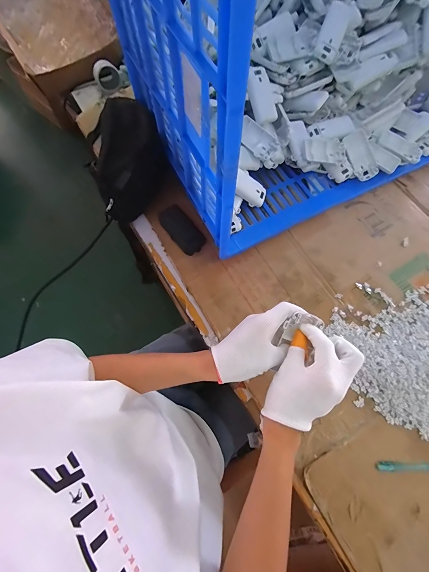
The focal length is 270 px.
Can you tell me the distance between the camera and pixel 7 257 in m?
1.720

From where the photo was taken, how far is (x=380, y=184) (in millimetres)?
575

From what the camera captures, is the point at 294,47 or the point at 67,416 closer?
the point at 67,416

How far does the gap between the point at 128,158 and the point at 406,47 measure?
570 mm

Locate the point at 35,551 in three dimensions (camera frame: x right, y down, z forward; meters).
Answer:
(-0.126, 0.186, 0.187)

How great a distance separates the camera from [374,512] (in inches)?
15.20

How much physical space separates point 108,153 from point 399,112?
23.96 inches

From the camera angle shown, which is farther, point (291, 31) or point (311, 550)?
point (311, 550)

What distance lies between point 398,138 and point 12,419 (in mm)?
783

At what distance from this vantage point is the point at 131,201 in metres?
0.560

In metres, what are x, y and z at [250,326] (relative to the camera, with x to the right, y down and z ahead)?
(0.048, 0.053, 0.349)

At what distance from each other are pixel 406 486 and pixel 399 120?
2.249 ft

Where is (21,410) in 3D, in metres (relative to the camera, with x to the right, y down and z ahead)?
(-0.176, 0.113, 0.243)

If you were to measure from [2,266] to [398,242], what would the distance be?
2123mm

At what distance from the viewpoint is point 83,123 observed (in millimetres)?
616

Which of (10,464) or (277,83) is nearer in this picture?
(10,464)

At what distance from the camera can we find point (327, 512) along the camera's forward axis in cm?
38.8

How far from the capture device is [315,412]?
0.991 feet

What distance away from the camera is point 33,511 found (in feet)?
0.674

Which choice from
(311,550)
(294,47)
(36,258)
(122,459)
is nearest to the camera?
(122,459)

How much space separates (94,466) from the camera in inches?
10.87

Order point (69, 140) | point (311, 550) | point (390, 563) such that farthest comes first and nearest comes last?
1. point (69, 140)
2. point (311, 550)
3. point (390, 563)
